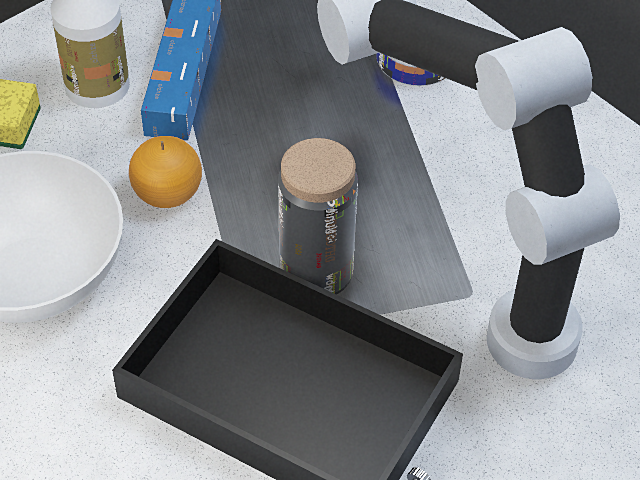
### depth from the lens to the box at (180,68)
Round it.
It's about 139 cm away.

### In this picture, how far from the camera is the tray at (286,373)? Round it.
Roughly 121 cm.

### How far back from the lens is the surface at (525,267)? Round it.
Around 114 cm.

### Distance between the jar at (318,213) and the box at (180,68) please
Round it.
~31 cm

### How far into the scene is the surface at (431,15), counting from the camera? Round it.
That's 112 cm.

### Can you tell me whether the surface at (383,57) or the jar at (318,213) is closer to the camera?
The jar at (318,213) is closest.

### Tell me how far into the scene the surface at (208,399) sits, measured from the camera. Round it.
It's about 119 cm away.

